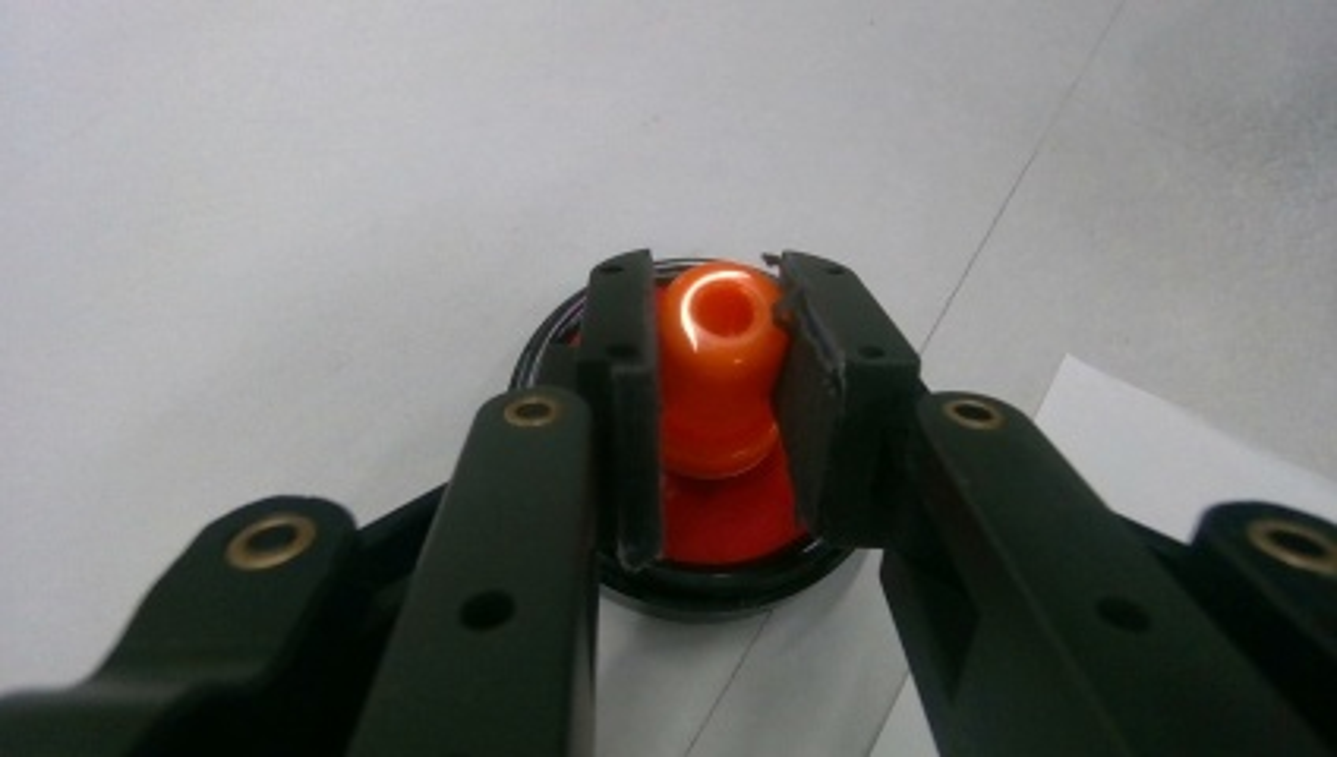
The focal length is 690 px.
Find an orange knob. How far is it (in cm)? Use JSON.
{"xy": [720, 339], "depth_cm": 10.0}
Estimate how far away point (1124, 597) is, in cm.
5.0
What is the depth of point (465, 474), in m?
0.06
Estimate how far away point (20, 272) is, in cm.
14.2
